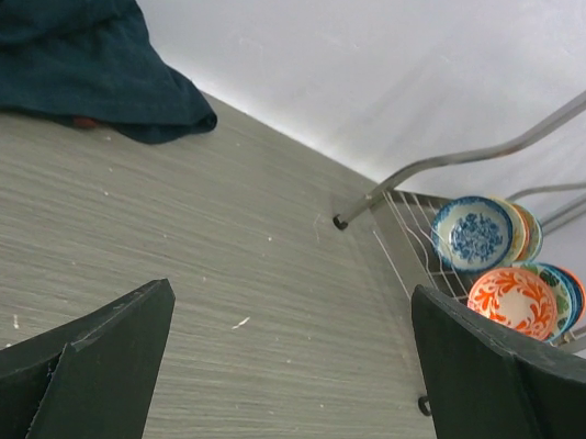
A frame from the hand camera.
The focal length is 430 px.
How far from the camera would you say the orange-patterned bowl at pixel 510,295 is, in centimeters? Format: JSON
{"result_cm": 61.7}
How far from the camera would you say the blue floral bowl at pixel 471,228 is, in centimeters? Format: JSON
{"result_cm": 67.8}
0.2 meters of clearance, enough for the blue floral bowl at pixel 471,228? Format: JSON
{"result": true}
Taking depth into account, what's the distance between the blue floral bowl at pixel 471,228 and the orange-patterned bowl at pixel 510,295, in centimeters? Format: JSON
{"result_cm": 12.0}
